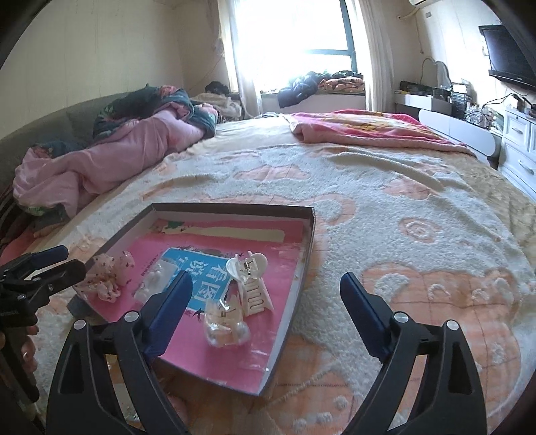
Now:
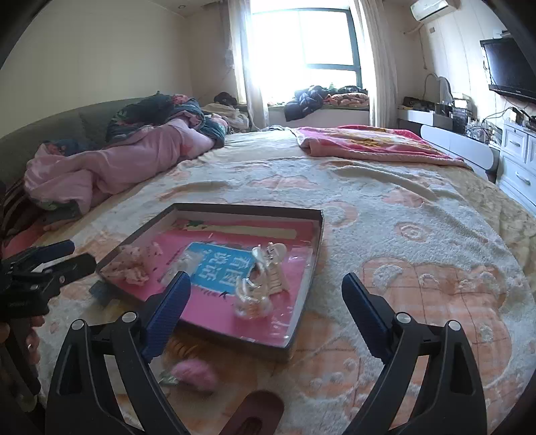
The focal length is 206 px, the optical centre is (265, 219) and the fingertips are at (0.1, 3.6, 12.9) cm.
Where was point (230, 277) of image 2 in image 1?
[206, 291]
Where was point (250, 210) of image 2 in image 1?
[232, 209]
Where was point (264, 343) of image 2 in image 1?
[237, 381]
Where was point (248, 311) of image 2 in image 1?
[220, 339]
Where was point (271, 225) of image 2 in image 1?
[256, 226]
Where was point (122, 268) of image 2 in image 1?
[96, 281]
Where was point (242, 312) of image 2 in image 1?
[214, 340]
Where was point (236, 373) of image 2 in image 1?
[209, 407]
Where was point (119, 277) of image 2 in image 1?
[91, 293]
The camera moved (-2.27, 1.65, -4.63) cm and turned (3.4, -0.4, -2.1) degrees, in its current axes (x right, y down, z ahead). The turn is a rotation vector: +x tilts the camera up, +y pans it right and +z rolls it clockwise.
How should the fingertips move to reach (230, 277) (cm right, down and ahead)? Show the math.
In image 1: (206, 291)
Lens distortion: too large to triangulate
Estimated depth ~ 25.3 cm
Right of the camera ~ -4.4 cm
Down from the camera ~ 7.3 cm
Offset = (right, down, depth) - fingertips = (-4.4, 7.3, 25.3) - (0.1, 3.6, 12.9) = (-4.5, 3.7, 12.4) cm
Between the fingers? no
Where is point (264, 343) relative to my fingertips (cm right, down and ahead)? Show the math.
In image 1: (237, 381)
Lens distortion: too large to triangulate
Estimated depth ~ 13.4 cm
Right of the camera ~ -0.1 cm
Down from the camera ~ 9.3 cm
Offset = (right, down, depth) - fingertips = (-0.1, 9.3, 13.4) - (0.1, 3.6, 12.9) = (-0.2, 5.7, 0.5) cm
Between the fingers? no
